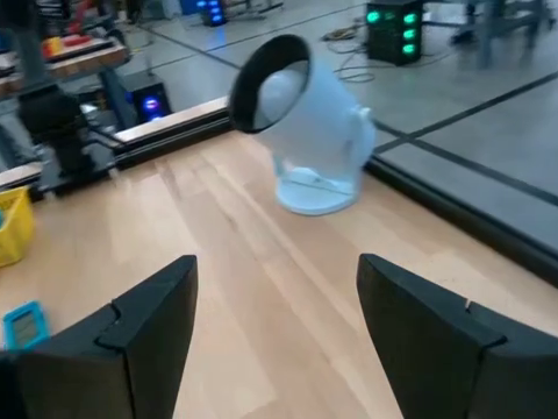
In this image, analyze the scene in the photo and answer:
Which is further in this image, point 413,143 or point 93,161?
point 413,143

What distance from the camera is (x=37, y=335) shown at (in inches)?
13.35

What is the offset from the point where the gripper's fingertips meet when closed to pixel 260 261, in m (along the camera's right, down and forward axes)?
(-0.021, 0.037, 0.291)

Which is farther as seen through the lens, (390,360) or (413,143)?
(413,143)

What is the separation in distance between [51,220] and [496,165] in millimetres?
2023

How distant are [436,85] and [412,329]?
10.440 feet

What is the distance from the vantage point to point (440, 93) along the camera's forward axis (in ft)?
9.083

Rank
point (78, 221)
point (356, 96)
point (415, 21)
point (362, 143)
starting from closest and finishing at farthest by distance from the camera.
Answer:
point (362, 143) → point (78, 221) → point (356, 96) → point (415, 21)

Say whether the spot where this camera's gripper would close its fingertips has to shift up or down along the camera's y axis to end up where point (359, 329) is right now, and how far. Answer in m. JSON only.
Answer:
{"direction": "down", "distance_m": 0.082}

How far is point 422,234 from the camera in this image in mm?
402

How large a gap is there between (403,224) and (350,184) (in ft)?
0.257

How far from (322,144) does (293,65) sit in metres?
0.092

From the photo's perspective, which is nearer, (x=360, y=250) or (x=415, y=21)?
(x=360, y=250)

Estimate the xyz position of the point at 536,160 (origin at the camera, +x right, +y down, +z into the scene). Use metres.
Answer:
(1.263, -0.244, 1.956)

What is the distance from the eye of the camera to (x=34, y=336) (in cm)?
34.0

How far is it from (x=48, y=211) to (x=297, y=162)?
40.1 centimetres

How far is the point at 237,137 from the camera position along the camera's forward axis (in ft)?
2.179

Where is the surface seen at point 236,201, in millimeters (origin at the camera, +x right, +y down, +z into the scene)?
(-57, -10, 499)

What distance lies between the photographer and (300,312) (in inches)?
13.42

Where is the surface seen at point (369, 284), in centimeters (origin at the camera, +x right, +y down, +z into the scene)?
(2.3, 2.0, 10.1)

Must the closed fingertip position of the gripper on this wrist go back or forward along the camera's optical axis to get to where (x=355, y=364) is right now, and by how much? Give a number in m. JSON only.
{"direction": "forward", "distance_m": 0.184}

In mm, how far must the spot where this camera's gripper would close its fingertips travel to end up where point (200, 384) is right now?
230

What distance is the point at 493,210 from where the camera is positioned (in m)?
1.696

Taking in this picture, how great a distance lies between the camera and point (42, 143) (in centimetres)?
56.2

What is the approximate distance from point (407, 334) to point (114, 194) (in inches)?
21.99

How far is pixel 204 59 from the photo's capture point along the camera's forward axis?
429.7cm

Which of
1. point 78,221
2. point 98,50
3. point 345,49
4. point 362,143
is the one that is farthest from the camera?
point 345,49
